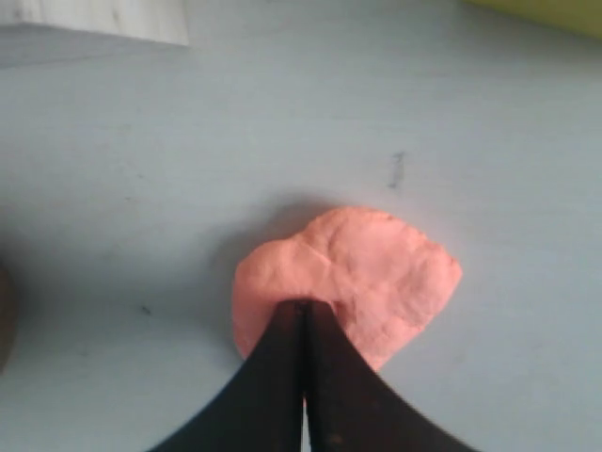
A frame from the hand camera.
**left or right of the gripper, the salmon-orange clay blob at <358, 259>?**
Right.

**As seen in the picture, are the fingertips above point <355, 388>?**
Yes.

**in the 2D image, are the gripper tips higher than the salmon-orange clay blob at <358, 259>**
No.

